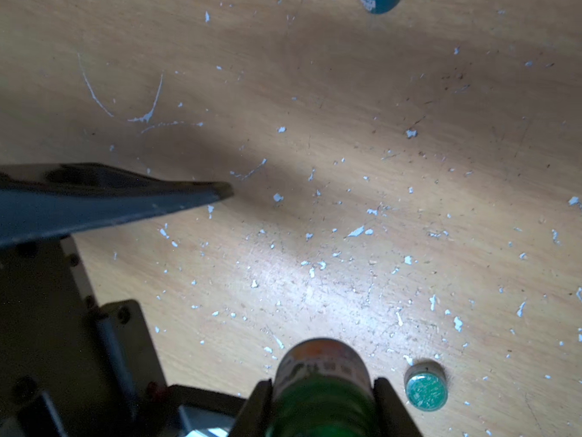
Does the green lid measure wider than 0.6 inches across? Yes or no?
yes

